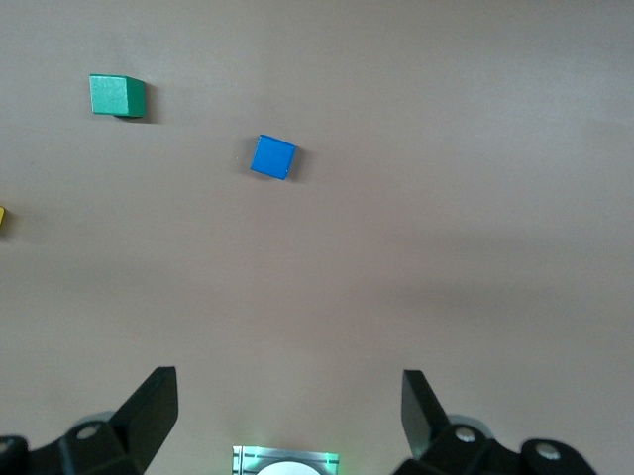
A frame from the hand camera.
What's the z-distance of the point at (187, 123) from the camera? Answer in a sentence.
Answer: Measured from the camera, the point at (187, 123) is 21.7 in away.
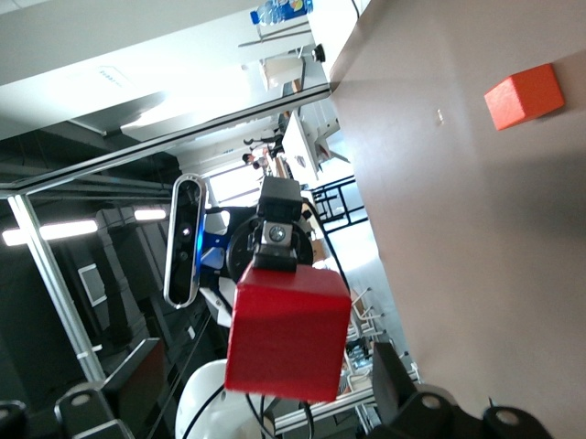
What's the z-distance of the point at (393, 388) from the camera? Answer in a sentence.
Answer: Measured from the camera, the point at (393, 388) is 4.6 in away.
